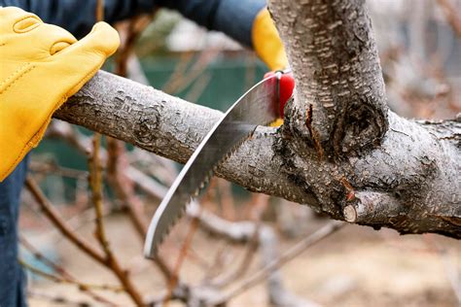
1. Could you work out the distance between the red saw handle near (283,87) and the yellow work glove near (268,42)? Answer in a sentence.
From the red saw handle near (283,87) to the yellow work glove near (268,42) it is 33.6 centimetres.
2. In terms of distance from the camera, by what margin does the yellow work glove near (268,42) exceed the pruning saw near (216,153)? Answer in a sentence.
With the pruning saw near (216,153) set to zero depth, the yellow work glove near (268,42) sits at 43.0 centimetres.
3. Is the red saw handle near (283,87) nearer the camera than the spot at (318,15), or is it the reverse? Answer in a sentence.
Comparing the red saw handle near (283,87) with the spot at (318,15), the nearer to the camera is the spot at (318,15).
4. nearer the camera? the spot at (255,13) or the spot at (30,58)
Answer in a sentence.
Between the spot at (255,13) and the spot at (30,58), the one closer to the camera is the spot at (30,58).
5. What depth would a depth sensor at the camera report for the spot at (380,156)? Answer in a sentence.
The camera's distance to the spot at (380,156) comes out to 98.2 centimetres.
